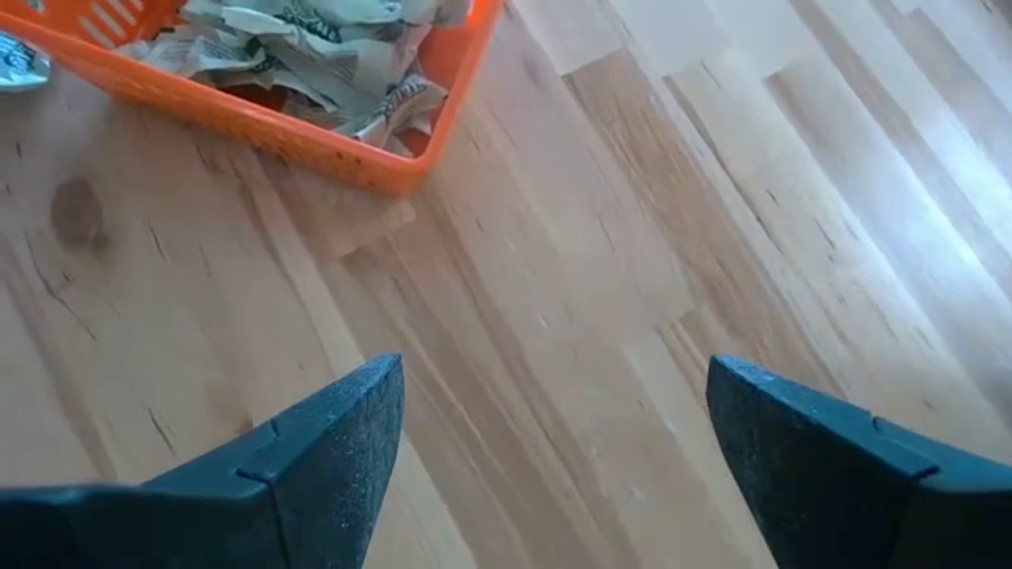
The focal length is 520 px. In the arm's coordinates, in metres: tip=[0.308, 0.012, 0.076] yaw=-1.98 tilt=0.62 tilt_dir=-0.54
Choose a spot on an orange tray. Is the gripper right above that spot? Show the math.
Orange tray: pixel (328, 152)
Spot straight below the gripper: (520, 393)
Error right in the image ≈ -0.069 m
Error up in the image ≈ 0.076 m
Image right, in the arm's axes = (cos(yaw), sin(yaw)) = (cos(-1.98), sin(-1.98)) = (-0.398, -0.917)
Image up, in the arm's axes = (-sin(yaw), cos(yaw)) = (0.917, -0.398)
Move = error right · image right + error up · image up = -0.069 · (-0.398, -0.917) + 0.076 · (0.917, -0.398) = (0.097, 0.033) m
New position = tip + move = (0.308, 0.012) + (0.097, 0.033) = (0.405, 0.045) m
Length of the move = √(0.097² + 0.033²) = 0.102 m
Lined up (within 0.02 m)? 0.102 ≥ 0.02, so no
